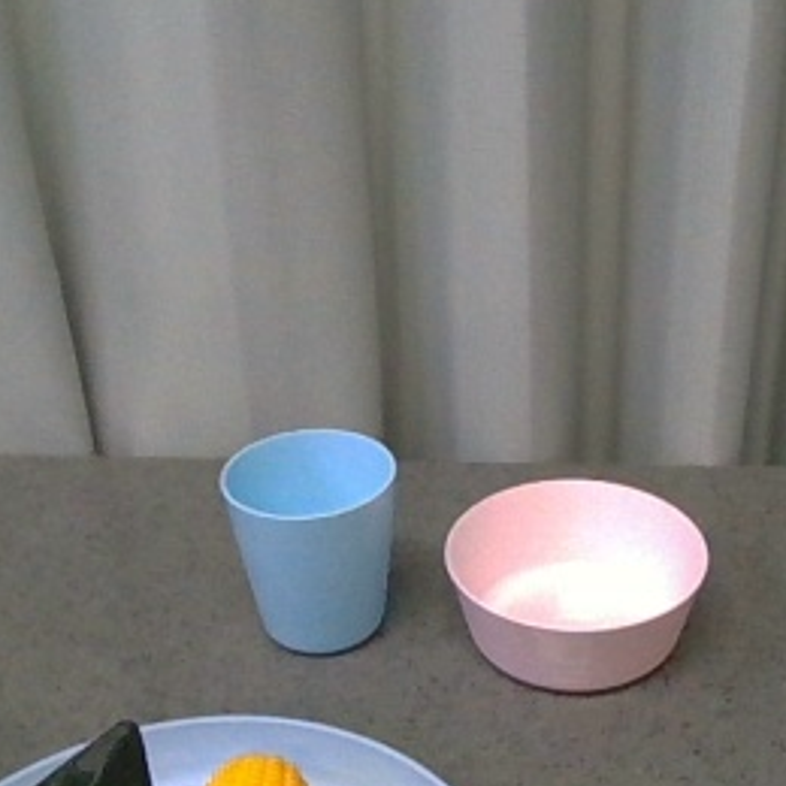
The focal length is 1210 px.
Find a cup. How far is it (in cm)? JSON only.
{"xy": [321, 545], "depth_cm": 51.4}
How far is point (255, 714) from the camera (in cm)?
52.0
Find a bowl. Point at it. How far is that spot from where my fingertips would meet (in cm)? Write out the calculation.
Where the fingertips would meet: pixel (615, 753), depth ≈ 10.0 cm
Bowl: pixel (575, 572), depth ≈ 60.3 cm
Forward = object depth - fingertip depth = 60.3 - 10.0 = 50.3 cm
Right of the fingertips ≈ 1.9 cm
Down from the fingertips ≈ 2.2 cm
Distance = √(forward² + right² + down²) = √(50.3² + 1.9² + 2.2²) = 50.4 cm
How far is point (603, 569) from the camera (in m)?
0.602
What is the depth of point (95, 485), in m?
0.688
